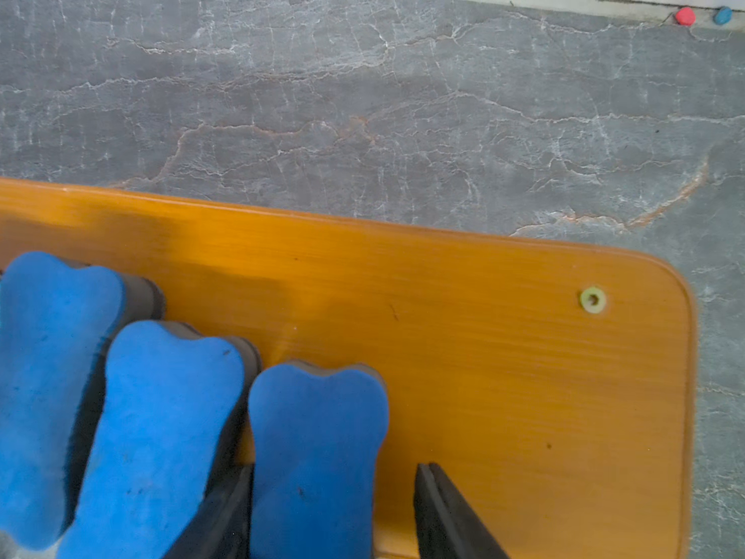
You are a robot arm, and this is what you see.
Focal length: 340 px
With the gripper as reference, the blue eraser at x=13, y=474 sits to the left.
